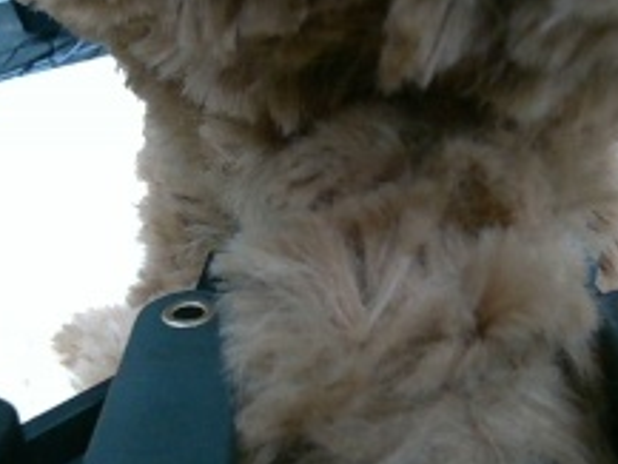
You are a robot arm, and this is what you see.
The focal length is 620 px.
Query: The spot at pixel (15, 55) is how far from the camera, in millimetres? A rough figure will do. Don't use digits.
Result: One thousand eight hundred seventy-one millimetres
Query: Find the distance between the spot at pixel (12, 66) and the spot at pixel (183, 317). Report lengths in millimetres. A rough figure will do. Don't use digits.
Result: One thousand nine hundred seventy-seven millimetres
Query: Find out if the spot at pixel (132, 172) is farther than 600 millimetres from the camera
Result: No
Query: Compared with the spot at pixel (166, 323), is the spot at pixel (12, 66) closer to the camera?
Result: No
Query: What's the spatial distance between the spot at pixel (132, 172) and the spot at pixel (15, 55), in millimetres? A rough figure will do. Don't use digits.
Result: One thousand eight hundred nineteen millimetres
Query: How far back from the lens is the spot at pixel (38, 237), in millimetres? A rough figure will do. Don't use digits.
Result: Two hundred seventy-one millimetres
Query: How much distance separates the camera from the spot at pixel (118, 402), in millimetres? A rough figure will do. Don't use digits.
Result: Sixty-three millimetres
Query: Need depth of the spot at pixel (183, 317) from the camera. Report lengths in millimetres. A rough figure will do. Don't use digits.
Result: Eighty-one millimetres
